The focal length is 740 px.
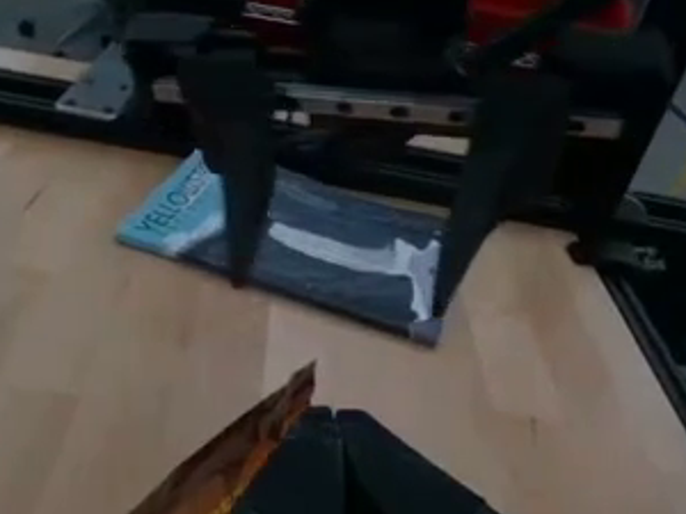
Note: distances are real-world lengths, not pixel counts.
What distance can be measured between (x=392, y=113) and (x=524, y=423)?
0.21 m

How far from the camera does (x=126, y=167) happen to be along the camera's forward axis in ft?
1.85

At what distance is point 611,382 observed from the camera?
462 millimetres

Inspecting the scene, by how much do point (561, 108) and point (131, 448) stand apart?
0.746 feet

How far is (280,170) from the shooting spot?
1.940 ft

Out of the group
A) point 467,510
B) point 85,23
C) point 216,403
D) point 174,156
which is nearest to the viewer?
point 467,510

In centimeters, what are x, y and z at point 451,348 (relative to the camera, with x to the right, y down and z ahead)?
(6.5, 5.6, 45.5)

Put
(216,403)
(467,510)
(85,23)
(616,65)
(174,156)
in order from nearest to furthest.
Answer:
(467,510), (616,65), (216,403), (174,156), (85,23)

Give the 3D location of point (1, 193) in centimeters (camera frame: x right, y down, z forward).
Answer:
(-23.6, -4.4, 49.4)

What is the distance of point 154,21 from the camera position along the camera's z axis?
27.3 cm

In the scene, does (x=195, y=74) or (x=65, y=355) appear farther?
(x=65, y=355)

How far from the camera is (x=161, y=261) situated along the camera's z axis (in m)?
0.47

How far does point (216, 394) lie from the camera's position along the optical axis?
37.1 centimetres

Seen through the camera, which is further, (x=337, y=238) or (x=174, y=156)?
(x=174, y=156)

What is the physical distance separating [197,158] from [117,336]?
0.693ft

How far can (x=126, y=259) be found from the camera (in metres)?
0.46

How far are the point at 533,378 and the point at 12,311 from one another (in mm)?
303

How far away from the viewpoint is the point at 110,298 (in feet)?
1.38

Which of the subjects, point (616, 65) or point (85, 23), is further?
point (85, 23)

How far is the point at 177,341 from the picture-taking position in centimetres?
40.1

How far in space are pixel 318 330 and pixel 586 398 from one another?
0.530 feet

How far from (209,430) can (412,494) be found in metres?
0.29

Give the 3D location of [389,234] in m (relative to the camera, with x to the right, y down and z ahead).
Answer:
(0.032, -0.016, 0.542)
